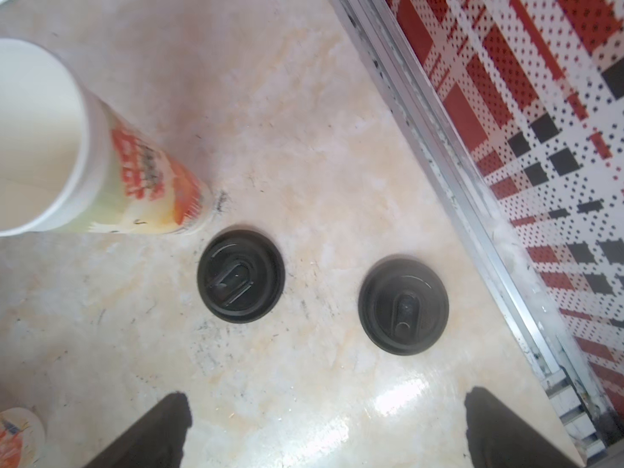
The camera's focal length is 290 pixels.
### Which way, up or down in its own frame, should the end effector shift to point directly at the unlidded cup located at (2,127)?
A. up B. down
A.

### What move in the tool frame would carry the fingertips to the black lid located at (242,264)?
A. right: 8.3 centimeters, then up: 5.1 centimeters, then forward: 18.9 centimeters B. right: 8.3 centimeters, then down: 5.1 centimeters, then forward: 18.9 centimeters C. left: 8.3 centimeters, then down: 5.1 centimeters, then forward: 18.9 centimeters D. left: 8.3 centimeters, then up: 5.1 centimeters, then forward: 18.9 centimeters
C.

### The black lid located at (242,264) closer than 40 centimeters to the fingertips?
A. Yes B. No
A.

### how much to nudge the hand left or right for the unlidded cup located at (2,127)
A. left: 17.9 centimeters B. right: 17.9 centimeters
A.

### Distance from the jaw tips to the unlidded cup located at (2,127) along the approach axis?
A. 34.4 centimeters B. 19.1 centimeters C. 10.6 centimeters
C.

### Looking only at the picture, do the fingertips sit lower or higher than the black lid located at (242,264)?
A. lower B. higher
A.

